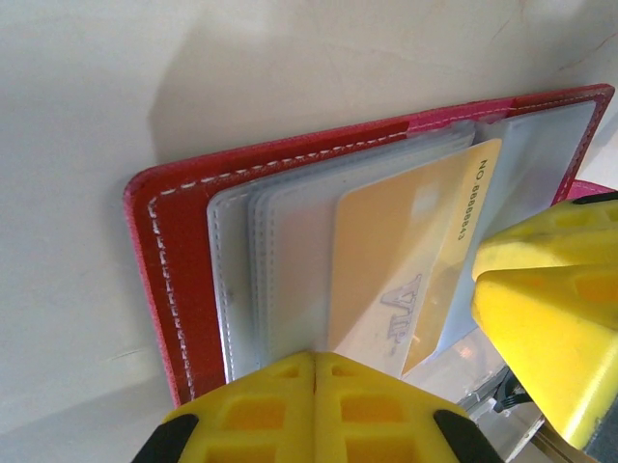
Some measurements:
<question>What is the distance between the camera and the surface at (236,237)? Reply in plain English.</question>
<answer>6.6 cm, roughly.</answer>
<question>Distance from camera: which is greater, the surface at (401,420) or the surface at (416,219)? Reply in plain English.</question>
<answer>The surface at (416,219) sits farther back.</answer>
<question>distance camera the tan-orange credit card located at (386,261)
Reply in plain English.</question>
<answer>Maybe 9.4 cm.</answer>
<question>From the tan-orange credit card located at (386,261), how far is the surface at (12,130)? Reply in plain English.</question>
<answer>~7.6 cm</answer>
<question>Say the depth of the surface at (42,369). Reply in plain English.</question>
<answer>Its depth is about 6.4 cm.</answer>
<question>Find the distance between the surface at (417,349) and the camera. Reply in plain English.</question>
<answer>Around 13.3 cm.</answer>
